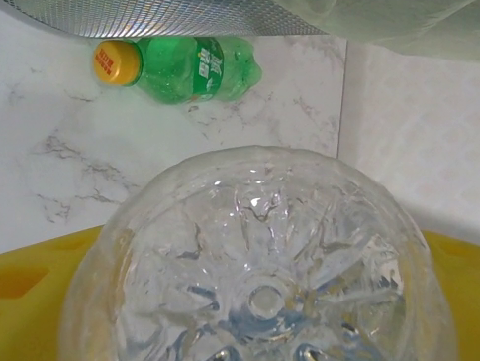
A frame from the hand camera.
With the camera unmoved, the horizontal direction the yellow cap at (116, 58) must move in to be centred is right.
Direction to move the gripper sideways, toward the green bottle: left.
